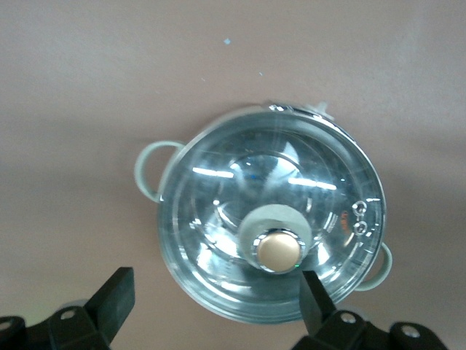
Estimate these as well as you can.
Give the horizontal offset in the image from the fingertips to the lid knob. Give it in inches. About 2 inches right, I think.
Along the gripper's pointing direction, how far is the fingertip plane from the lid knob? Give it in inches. Approx. 3 inches.
